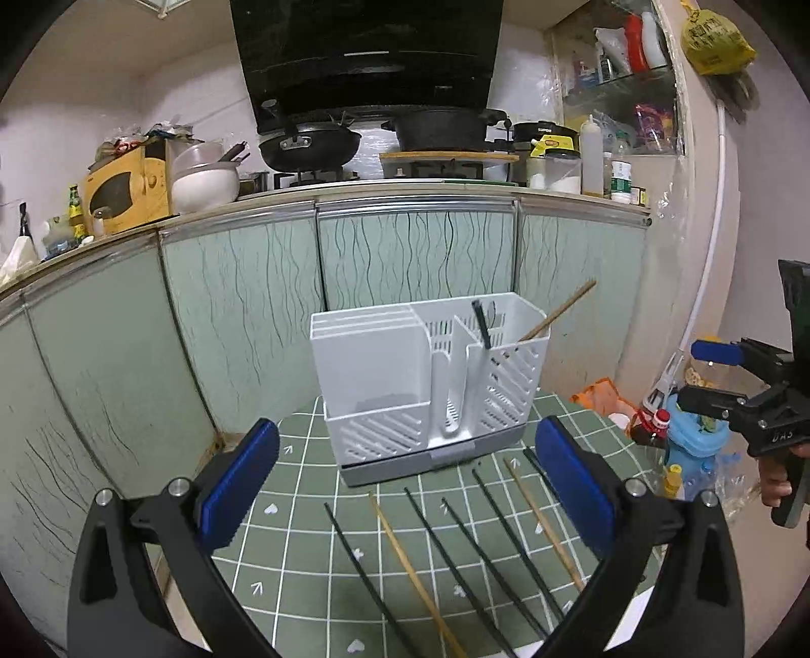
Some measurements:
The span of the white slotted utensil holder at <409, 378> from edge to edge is 166 millimetres.
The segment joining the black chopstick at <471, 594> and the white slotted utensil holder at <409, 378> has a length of 223 millimetres.
